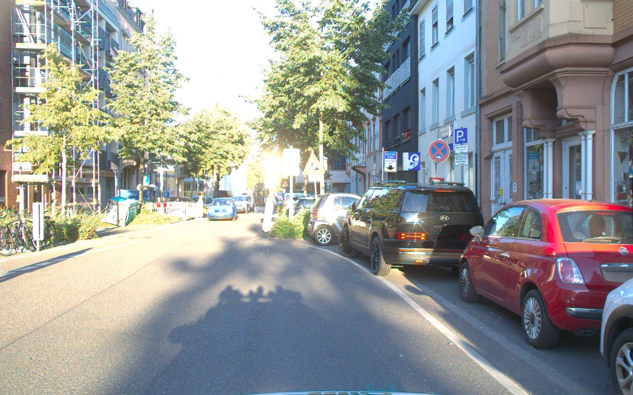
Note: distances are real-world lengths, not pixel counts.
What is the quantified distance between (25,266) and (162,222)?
17.4 m

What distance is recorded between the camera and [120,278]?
378 inches

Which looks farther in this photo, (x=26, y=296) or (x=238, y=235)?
(x=238, y=235)

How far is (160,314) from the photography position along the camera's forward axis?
267 inches

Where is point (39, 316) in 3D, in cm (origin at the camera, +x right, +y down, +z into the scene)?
(-352, 145, 663)

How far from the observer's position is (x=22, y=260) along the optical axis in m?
13.0

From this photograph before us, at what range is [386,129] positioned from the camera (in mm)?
34365

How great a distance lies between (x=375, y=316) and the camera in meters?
6.78

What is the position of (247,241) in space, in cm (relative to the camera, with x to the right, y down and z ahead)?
(-240, 145, 1731)

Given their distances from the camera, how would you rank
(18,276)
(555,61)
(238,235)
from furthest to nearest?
(238,235) > (555,61) > (18,276)

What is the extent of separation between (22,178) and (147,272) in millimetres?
18941

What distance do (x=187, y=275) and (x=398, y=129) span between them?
2321cm

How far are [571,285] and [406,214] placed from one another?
424 cm

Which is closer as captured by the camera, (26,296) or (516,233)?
(516,233)

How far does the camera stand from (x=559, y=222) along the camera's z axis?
5.67 meters

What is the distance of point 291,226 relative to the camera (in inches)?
762

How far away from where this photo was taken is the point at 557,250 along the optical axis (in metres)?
5.47

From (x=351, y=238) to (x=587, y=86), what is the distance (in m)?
6.03

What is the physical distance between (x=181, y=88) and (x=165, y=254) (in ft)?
62.6

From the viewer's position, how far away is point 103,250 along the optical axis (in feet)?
48.9

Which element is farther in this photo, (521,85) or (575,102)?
(521,85)

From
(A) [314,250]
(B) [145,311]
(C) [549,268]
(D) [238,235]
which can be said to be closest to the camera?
(C) [549,268]

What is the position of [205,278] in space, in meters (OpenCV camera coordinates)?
(-2.08, 1.43, 9.51)
